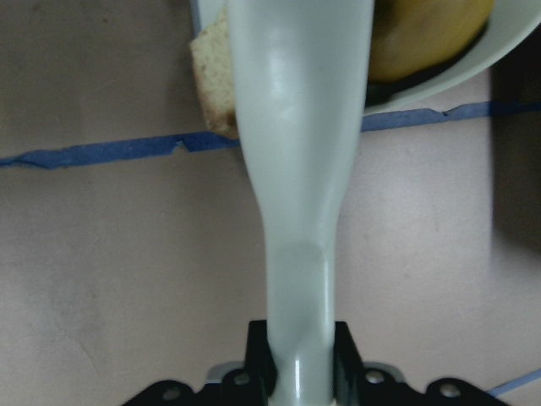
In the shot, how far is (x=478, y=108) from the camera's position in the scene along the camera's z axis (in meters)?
0.269

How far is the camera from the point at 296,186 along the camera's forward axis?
0.426 feet

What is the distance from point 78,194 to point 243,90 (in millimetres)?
117

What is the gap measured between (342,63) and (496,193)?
22.6 cm

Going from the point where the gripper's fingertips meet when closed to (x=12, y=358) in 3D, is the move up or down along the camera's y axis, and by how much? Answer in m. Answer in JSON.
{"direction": "down", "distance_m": 0.022}

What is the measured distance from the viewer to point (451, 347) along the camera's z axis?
0.308 metres

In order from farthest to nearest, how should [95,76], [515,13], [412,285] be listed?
[412,285] → [95,76] → [515,13]

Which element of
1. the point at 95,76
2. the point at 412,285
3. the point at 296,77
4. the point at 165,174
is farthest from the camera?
the point at 412,285

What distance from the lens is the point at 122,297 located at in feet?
0.706

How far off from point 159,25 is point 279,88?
10.7 cm

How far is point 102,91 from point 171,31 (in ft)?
0.149

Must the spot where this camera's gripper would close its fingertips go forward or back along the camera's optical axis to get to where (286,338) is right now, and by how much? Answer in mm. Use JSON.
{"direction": "back", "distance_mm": 28}

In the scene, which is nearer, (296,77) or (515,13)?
(296,77)

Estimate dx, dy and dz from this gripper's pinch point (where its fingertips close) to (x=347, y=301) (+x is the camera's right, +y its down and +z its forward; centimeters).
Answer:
(3.8, 0.8, 10.6)

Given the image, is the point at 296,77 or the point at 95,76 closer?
the point at 296,77

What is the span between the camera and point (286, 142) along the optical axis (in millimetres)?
126

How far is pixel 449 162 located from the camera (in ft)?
0.888

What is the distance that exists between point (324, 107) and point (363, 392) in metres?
0.084

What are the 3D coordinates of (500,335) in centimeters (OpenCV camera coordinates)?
(18.8, 10.8, 32.4)

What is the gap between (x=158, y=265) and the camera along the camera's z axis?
0.219 meters

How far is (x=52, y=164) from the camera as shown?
19.1 centimetres

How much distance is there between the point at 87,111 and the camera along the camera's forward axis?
191mm

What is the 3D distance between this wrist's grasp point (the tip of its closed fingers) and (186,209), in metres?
0.099

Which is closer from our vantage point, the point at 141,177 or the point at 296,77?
the point at 296,77

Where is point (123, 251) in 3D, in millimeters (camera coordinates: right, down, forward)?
(-80, 25, 211)

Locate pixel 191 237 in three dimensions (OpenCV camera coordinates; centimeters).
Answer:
(-4.6, 1.8, 22.1)

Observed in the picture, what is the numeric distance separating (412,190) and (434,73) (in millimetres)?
105
